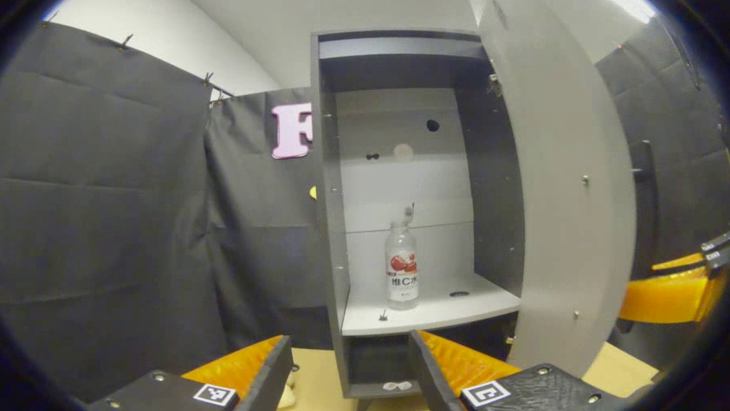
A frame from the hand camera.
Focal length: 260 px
> Compared with the white shelf at (x=466, y=306), is point (x=456, y=185) farther from the camera?
Yes
> Given point (x=235, y=245) and point (x=196, y=313), return the one closer to the camera. Answer in a sentence.
Comparing how far point (x=235, y=245) and point (x=196, y=313) are from the camera, the nearer is point (x=196, y=313).
> what depth is point (x=355, y=117) at
Roughly is fine. Answer in a sentence.
The distance from the camera to point (x=355, y=117) comes out to 70 centimeters.
> How far does the white shelf at (x=466, y=306) sit from point (x=196, y=313)? Roughly is fine. Answer in a sentence.
Measured point to point, point (x=196, y=313) and the white shelf at (x=466, y=306) are 89 centimeters apart.
> Is it point (x=468, y=310) or point (x=302, y=279) that's farther from the camera? Answer in a sentence.
As for point (x=468, y=310) and point (x=302, y=279), the farther away is point (x=302, y=279).
> how far away is point (x=424, y=129) from the camera in this shot
Roughly is fine. Answer in a sentence.
The depth of point (x=424, y=129) is 70 centimeters.
